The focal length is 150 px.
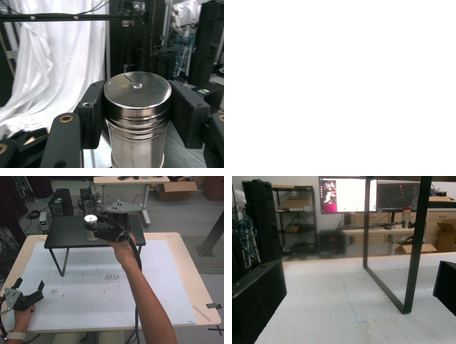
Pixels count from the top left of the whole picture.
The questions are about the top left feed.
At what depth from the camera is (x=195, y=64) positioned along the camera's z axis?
7.247ft

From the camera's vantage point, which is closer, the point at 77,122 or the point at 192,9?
the point at 77,122

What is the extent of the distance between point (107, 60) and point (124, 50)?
0.928 feet

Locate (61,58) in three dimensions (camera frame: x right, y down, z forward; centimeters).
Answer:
(-53.7, -27.6, 167.7)

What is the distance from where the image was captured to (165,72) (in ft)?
6.756

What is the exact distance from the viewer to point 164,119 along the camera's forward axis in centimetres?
7.9

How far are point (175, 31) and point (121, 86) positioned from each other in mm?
2696

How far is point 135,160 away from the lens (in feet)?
0.274

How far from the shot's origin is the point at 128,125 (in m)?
0.074

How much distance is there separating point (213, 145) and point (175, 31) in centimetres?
270.0

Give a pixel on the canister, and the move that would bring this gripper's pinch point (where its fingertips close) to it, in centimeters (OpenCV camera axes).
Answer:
(136, 115), offset (-0.5, 0.7, -4.0)

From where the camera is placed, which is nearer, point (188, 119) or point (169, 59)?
point (188, 119)

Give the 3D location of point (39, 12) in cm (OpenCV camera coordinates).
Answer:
(-65.9, -65.0, 142.5)

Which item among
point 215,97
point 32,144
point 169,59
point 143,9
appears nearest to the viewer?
point 32,144

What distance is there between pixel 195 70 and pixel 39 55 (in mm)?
2092

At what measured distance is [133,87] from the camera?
85 millimetres

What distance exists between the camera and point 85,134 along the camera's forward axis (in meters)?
0.074

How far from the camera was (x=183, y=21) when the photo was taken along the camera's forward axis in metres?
2.370
